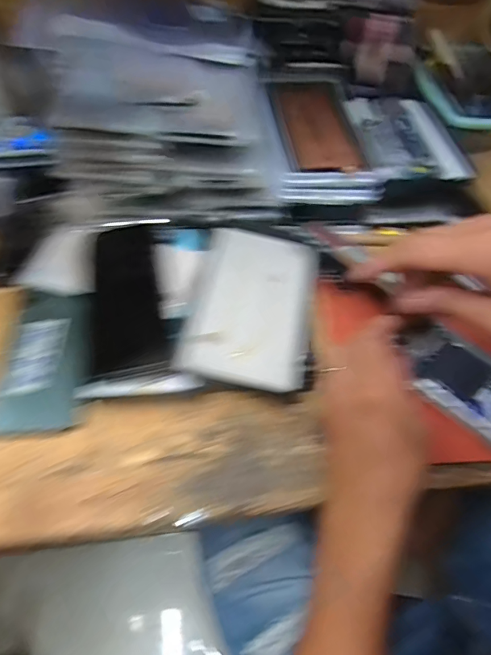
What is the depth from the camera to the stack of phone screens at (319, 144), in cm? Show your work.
Edge pixels: (325, 83), (325, 205)
True size across the line of sight ≈ 13.8 cm
Size in the image = 205 - 83 = 122 px
Focal length ≈ 440 px
Distance = focal length * true size / size in the image = 440 * 13.8 / 122 = 49.8 cm
